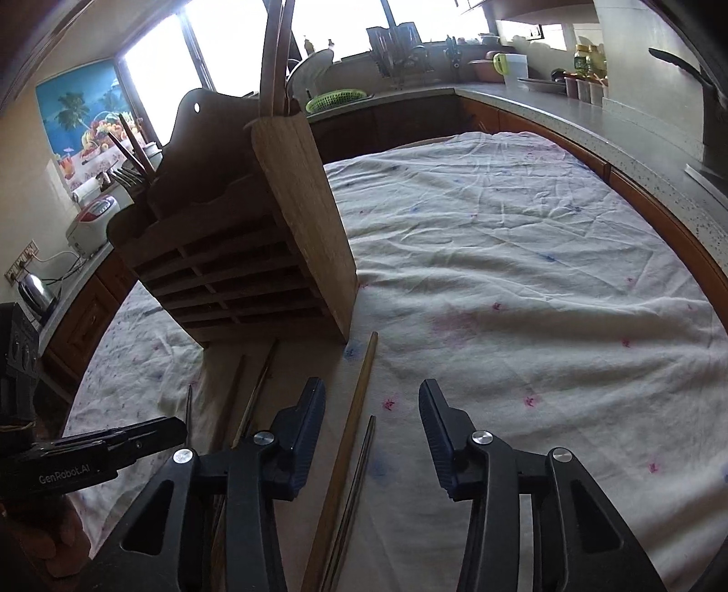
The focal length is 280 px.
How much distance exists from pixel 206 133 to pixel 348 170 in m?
0.263

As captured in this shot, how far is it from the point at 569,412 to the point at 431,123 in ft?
3.935

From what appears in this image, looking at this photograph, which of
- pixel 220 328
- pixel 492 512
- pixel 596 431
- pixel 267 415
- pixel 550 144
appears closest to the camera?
pixel 492 512

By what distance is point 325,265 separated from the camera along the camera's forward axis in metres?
0.145

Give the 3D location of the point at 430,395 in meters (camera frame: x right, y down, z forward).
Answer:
(0.023, 0.032, 0.102)

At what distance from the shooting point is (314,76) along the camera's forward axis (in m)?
1.112

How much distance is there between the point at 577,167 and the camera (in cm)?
25.1

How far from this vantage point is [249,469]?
63 mm

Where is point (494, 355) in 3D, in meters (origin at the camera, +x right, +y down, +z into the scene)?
(0.065, 0.022, 0.135)

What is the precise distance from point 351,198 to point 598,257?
25.6 centimetres

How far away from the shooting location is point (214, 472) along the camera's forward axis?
6.3cm

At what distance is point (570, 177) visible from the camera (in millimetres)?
237

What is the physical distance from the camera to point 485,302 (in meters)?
0.157

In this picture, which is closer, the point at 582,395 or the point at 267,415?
the point at 582,395

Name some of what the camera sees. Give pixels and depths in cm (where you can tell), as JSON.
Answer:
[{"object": "kitchen counter", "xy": [569, 109]}, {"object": "kettle", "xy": [37, 292]}, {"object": "light wooden chopstick", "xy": [360, 396], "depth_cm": 14.1}, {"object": "green basket", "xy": [335, 98], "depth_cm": 98.1}, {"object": "wooden utensil holder", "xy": [255, 255], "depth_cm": 12.4}]

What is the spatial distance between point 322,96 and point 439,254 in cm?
124.8

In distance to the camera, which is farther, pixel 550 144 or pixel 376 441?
pixel 550 144

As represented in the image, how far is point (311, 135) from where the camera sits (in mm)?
129
